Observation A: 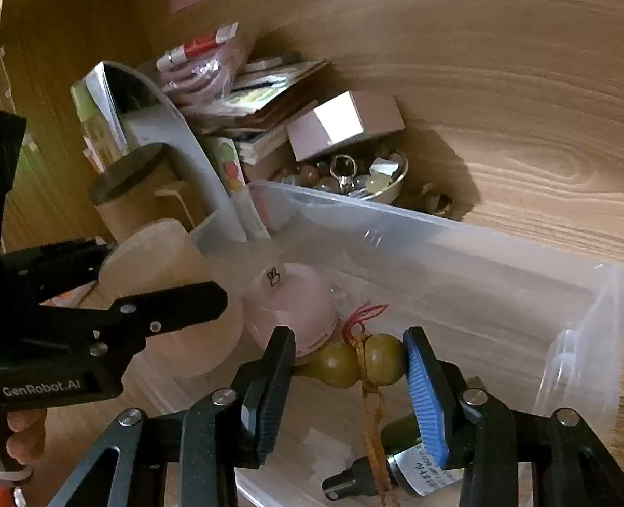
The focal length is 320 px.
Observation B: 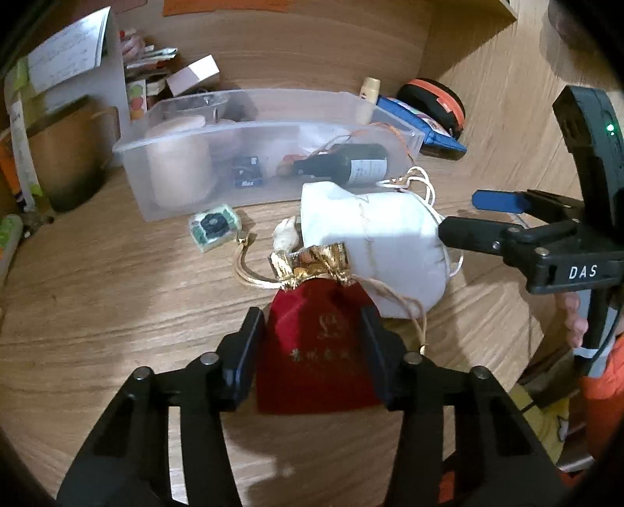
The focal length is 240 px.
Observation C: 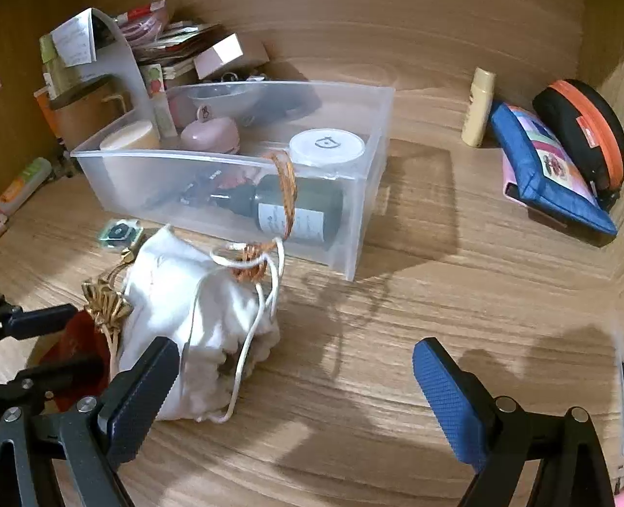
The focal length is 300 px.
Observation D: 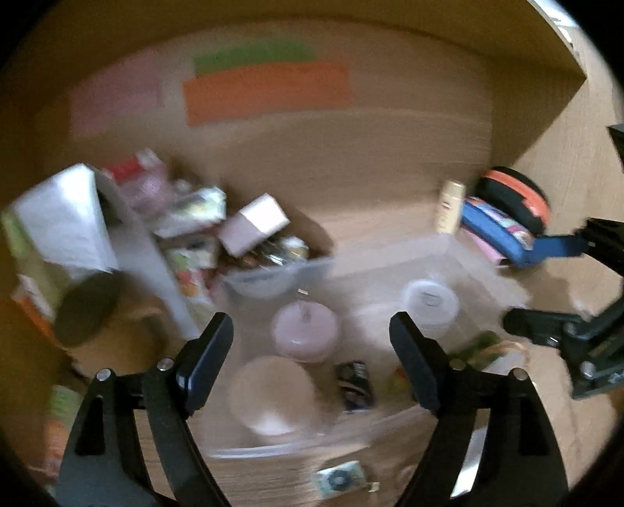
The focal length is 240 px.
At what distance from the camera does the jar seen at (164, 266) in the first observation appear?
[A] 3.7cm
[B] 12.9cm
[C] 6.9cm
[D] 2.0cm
B

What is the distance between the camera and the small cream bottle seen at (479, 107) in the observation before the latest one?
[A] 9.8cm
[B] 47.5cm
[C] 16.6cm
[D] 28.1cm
D

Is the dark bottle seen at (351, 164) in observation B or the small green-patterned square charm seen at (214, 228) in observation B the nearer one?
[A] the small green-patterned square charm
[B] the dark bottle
A

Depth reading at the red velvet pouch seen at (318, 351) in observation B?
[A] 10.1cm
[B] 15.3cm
A

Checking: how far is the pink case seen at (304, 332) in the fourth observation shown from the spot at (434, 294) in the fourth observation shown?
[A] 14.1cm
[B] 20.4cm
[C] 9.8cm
A

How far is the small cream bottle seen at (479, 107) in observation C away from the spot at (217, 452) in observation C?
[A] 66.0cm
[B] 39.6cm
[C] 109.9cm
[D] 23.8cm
B

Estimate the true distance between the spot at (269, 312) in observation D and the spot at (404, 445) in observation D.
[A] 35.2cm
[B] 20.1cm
B

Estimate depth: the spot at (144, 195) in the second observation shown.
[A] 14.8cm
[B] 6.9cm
A

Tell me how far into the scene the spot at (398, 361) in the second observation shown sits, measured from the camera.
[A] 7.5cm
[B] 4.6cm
A

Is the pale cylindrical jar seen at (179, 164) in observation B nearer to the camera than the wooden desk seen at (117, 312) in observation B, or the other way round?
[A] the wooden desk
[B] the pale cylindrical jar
A

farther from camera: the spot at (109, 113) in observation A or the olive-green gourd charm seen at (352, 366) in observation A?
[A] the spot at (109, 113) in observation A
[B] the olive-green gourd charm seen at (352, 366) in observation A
A

